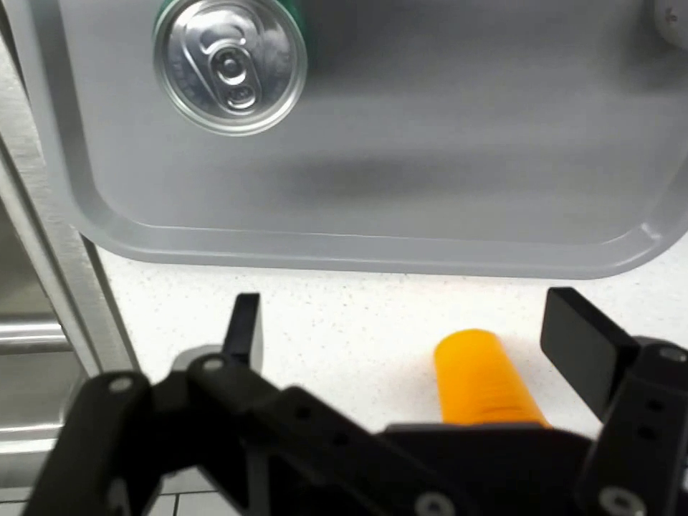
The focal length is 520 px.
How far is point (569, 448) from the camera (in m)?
0.09
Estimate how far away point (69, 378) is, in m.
0.58
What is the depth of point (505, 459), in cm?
8.6
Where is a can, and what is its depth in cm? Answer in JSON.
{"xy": [231, 56], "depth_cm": 18.5}
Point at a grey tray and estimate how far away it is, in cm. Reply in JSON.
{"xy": [508, 142], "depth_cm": 32.5}
